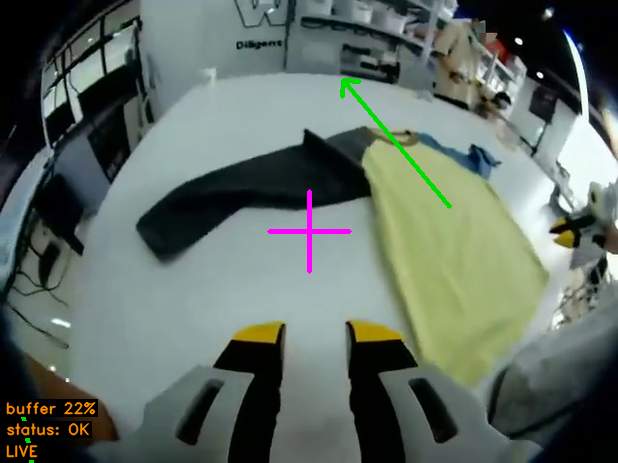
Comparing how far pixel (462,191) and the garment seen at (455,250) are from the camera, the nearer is the garment seen at (455,250).
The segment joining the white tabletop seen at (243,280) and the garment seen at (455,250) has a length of 24.3 centimeters.
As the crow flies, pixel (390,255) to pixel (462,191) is 23.2 centimeters.
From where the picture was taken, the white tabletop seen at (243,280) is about 17.3 centimeters away.
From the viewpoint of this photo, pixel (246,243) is 19.7 centimeters away.
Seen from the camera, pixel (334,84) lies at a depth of 66.3 centimeters.
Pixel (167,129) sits 35.9 centimeters from the camera.
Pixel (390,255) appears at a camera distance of 19.9 centimeters.
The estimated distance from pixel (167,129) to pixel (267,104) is 26.7 centimeters.
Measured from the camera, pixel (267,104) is 44.6 centimeters away.
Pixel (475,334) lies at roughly 14.7 centimeters from the camera.
